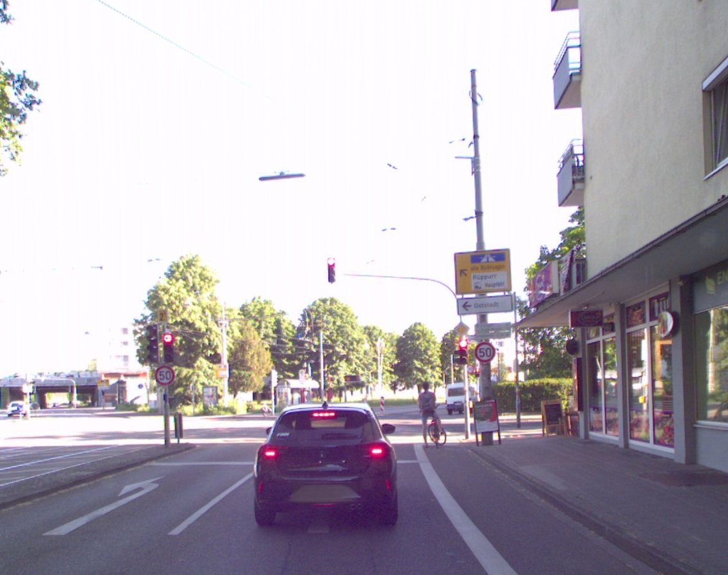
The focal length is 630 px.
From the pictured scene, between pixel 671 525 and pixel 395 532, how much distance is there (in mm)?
2825

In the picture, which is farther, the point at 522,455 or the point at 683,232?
the point at 522,455

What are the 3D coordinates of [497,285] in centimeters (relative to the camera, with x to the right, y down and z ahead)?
(367, 5, 1787)

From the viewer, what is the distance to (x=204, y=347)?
59662 millimetres

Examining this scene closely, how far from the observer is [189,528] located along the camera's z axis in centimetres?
676

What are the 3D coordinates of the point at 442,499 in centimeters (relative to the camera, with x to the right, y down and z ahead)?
(112, 300, 866)

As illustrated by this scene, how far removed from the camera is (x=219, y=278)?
201 ft

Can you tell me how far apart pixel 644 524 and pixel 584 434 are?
10.8 m

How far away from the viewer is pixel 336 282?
69.4 ft

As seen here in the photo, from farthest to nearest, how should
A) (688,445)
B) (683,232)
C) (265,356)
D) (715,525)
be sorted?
(265,356), (688,445), (683,232), (715,525)

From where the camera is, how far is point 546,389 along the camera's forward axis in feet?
119

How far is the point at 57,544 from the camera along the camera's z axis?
603 centimetres

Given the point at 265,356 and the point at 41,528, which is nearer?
the point at 41,528

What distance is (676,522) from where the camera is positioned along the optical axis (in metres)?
6.25

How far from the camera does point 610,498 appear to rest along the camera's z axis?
25.4 feet

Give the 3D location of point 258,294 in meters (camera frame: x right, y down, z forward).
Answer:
(-13.21, 1.20, 78.12)

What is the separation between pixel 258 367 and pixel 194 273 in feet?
37.6

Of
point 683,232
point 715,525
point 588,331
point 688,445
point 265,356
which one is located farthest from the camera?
point 265,356

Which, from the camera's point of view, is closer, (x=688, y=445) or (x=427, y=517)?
(x=427, y=517)

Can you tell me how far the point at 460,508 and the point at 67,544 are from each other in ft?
15.6

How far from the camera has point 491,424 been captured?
28.3 metres

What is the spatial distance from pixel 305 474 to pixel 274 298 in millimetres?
72346

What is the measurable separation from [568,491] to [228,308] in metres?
55.2
